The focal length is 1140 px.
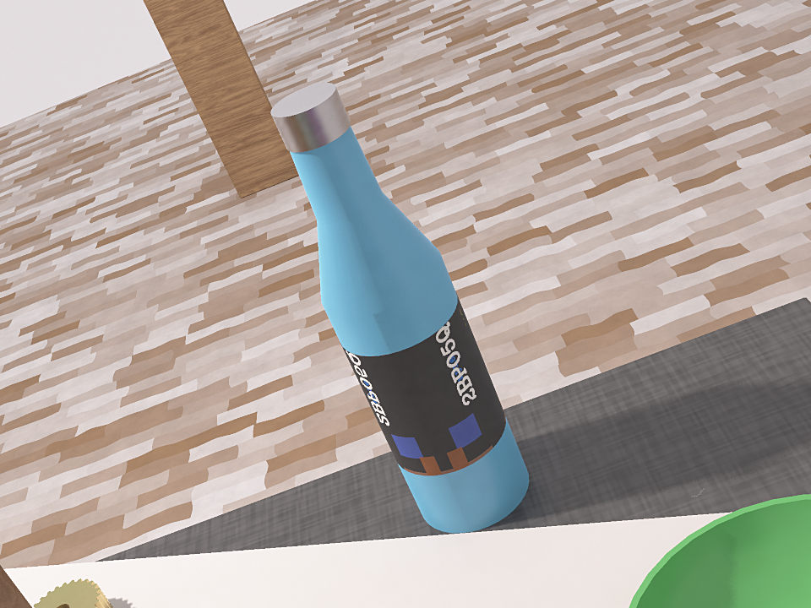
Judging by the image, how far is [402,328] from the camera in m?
0.511

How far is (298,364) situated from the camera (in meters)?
2.358

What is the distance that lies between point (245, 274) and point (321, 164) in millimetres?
2344

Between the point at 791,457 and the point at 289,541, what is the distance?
0.264m

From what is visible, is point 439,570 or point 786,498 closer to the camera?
point 786,498

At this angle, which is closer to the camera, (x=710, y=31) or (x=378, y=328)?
(x=378, y=328)

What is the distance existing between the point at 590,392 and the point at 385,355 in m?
0.162

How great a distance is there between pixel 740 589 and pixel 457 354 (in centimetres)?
16.0

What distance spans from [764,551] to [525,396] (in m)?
1.529

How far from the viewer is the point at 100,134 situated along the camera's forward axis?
4.240 metres

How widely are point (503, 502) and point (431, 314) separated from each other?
0.116 metres

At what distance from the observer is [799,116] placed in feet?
8.116

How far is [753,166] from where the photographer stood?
2366mm

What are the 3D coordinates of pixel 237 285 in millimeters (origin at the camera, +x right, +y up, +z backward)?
(-407, 44, -2766)

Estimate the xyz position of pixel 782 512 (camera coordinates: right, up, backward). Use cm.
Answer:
(15.4, -8.5, -46.6)

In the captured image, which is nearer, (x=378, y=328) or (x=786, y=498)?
(x=786, y=498)

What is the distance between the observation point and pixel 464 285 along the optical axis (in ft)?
7.819

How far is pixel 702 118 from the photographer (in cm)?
262.6

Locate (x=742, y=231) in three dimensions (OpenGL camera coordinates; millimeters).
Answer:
(645, 138, -2179)

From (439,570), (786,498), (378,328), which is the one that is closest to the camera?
(786,498)

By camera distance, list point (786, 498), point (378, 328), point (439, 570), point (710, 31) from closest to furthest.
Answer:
point (786, 498), point (378, 328), point (439, 570), point (710, 31)

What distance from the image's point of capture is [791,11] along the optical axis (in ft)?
9.664

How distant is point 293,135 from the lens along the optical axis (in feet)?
1.575
